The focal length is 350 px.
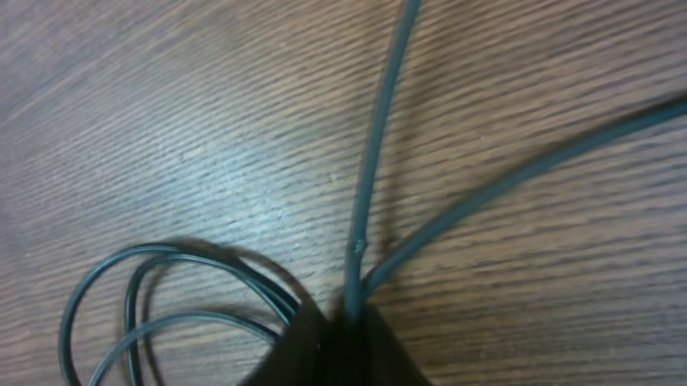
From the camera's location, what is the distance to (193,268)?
0.118 m

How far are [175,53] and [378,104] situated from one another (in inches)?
2.92

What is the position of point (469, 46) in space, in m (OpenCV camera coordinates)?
(0.033, -0.037, 0.088)

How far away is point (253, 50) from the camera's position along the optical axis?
0.355 feet

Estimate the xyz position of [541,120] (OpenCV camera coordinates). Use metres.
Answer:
(0.049, -0.017, 0.083)

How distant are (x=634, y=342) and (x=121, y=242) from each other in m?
0.157

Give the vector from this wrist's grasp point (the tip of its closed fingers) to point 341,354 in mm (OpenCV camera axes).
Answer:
(1, 12, 5)

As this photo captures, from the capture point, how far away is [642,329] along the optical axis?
0.078 metres

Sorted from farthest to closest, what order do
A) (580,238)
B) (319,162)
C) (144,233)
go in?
1. (144,233)
2. (319,162)
3. (580,238)

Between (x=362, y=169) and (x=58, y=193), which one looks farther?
(x=58, y=193)

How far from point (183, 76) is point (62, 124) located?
6.2cm

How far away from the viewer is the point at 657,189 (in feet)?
0.251

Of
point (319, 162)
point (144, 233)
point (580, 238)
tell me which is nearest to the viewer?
point (580, 238)

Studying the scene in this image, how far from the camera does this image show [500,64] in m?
0.086

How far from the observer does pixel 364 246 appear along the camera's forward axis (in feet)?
0.322

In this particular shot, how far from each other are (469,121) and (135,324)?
133 millimetres

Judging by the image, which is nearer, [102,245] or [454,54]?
[454,54]

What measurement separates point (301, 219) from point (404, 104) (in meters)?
0.044

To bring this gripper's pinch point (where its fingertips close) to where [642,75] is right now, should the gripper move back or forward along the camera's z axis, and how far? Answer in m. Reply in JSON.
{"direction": "back", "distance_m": 0.018}

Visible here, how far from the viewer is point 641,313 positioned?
78mm

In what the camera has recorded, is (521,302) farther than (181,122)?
No

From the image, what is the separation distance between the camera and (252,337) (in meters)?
0.111

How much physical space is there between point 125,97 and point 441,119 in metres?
0.112

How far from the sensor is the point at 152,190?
123 mm

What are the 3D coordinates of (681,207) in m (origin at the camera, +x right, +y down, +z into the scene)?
(0.074, 0.003, 0.075)

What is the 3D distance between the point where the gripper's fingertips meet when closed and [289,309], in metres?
0.018

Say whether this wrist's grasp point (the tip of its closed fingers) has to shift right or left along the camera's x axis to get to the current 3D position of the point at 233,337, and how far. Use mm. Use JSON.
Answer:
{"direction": "left", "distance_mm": 35}
